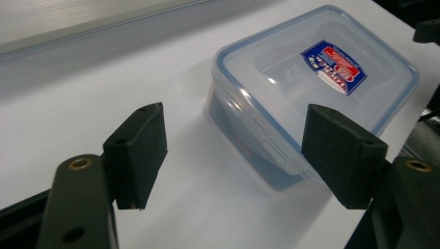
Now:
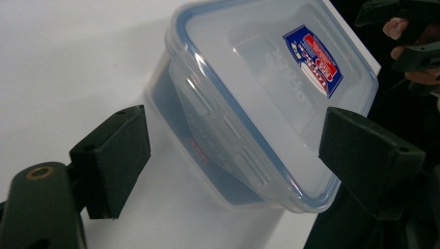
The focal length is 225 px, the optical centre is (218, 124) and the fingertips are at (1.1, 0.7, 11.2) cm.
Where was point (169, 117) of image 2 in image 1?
[221, 125]
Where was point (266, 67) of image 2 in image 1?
[284, 79]
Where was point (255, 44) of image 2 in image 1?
[275, 64]
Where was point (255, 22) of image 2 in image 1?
[277, 47]
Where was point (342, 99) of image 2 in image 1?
[366, 94]
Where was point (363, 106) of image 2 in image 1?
[398, 100]
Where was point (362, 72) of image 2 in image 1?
[396, 68]
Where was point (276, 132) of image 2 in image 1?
[295, 124]
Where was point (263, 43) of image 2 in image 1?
[281, 62]
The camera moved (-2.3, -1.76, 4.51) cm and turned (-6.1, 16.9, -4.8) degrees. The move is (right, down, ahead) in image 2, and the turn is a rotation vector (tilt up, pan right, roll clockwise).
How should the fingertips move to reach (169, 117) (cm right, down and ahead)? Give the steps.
Match in image 1: (221, 125)
Lens distortion: small
Without the rotation = (221, 125) rotated by (6.1, -16.9, 4.8) degrees = (154, 98)
Parallax in y = 98 − 117 = -19 px
Pixels from centre = 98 − 124 = -26 px
Depth = (focal length × move down − pixels from centre × move ahead) ÷ parallax = (225 × (-1.76) − (-26) × 4.51) ÷ (-19) = (-396 − (-117.26)) ÷ (-19) = -278.74 ÷ (-19) = 14.7 cm
Right of the camera = (x − centre x) × depth ÷ focal length = (169 − 218) × 14.7 ÷ 225 = -3.2 cm
Down from the camera = (y − centre y) × depth ÷ focal length = (117 − 124) × 14.7 ÷ 225 = -0.5 cm
Offset = (right, down, depth) − fingertips = (-3.2, -0.5, 14.7) − (1.1, 0.7, 11.2) = (-4.3, -1.2, 3.5) cm
Between the fingers? no
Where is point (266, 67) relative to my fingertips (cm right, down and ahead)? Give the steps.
Match in image 1: (284, 79)
Lens distortion: small
Without the rotation = (284, 79) rotated by (6.1, -16.9, 4.8) degrees = (221, 59)
Parallax in x = 221 − 266 = -45 px
Pixels from centre = 221 − 218 = 3 px
Depth = (focal length × move right − pixels from centre × move ahead) ÷ parallax = (225 × (-2.3) − 3 × 4.51) ÷ (-45) = (-517.5 − 13.53) ÷ (-45) = -531.03 ÷ (-45) = 11.8 cm
Right of the camera = (x − centre x) × depth ÷ focal length = (266 − 218) × 11.8 ÷ 225 = 2.5 cm
Down from the camera = (y − centre y) × depth ÷ focal length = (67 − 124) × 11.8 ÷ 225 = -3.0 cm
Offset = (right, down, depth) − fingertips = (2.5, -3.0, 11.8) − (1.1, 0.7, 11.2) = (1.4, -3.7, 0.6) cm
Between the fingers? no
